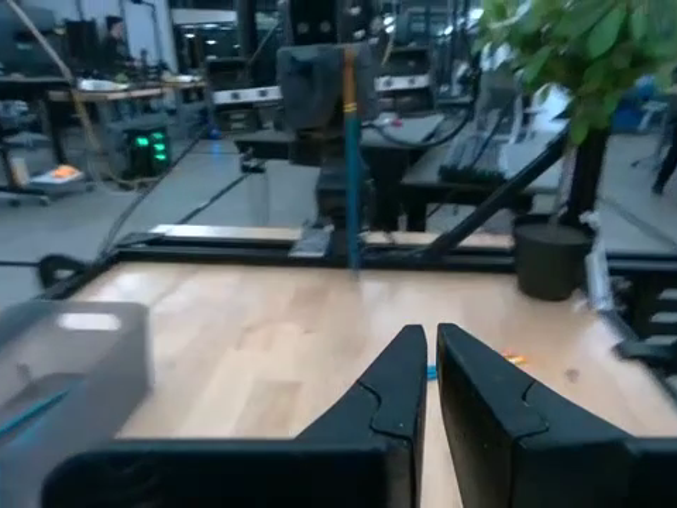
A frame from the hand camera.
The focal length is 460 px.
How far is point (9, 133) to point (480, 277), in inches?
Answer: 173.5 inches
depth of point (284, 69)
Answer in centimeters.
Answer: 34.1 centimeters
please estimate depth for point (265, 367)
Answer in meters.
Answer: 0.497 meters
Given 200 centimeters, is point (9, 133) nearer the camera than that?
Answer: No
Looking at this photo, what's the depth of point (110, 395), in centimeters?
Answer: 39.8 centimeters
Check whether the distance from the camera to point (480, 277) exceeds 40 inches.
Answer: No
